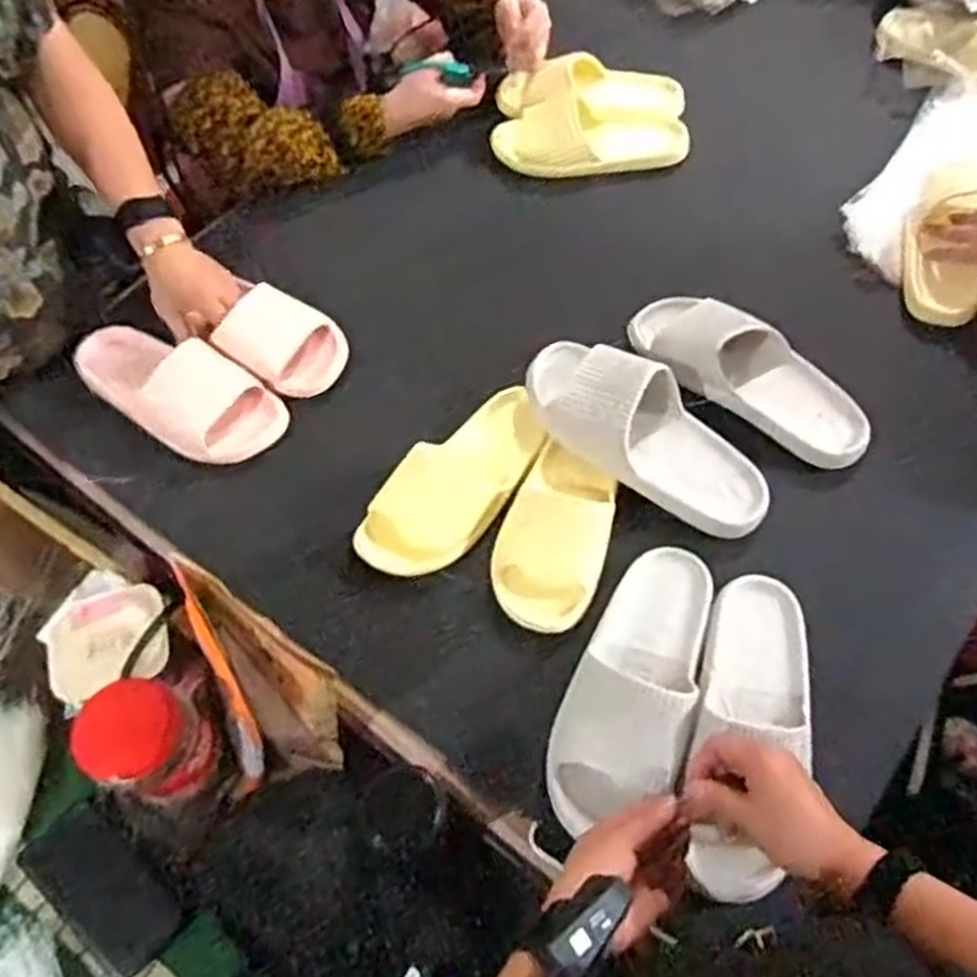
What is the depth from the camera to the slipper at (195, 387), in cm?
91.4
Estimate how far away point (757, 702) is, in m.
0.67
